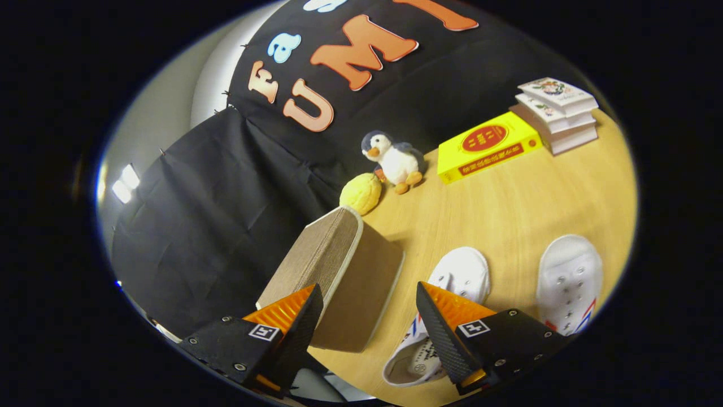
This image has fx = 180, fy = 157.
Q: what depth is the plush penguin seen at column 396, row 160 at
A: 51.5 cm
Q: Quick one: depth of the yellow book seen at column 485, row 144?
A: 33.4 cm
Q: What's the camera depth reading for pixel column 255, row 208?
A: 93.9 cm
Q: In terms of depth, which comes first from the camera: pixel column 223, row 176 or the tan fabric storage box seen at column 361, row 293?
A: The tan fabric storage box seen at column 361, row 293
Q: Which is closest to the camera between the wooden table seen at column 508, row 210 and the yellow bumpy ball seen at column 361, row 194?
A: The wooden table
